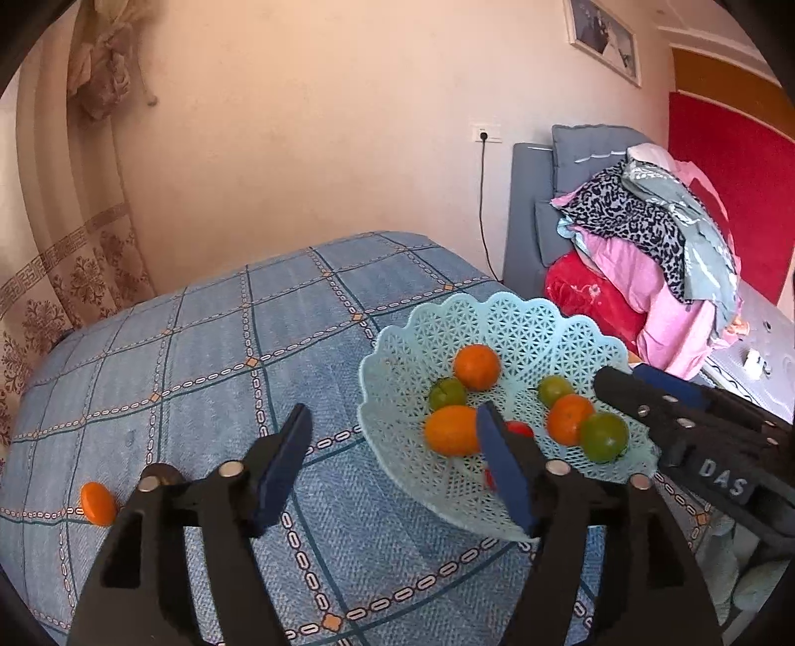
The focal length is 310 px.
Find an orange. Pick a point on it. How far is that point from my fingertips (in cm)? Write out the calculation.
Where the fingertips would meet: pixel (393, 408), depth: about 13.1 cm
Orange: pixel (476, 364), depth: about 23.0 cm
Ahead = object depth - fingertip depth = 23.0 - 13.1 = 9.9 cm
Right of the fingertips: about 6.4 cm
Down from the fingertips: about -0.7 cm
Total distance = sqrt(ahead^2 + right^2 + down^2) = sqrt(9.9^2 + 6.4^2 + (-0.7)^2) = 11.8 cm
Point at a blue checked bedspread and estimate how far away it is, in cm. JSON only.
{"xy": [180, 380], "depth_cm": 27.3}
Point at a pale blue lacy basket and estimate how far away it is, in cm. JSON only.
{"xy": [536, 344], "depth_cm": 26.0}
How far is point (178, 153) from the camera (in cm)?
73.4
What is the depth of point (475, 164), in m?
1.245
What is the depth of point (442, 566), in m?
0.143
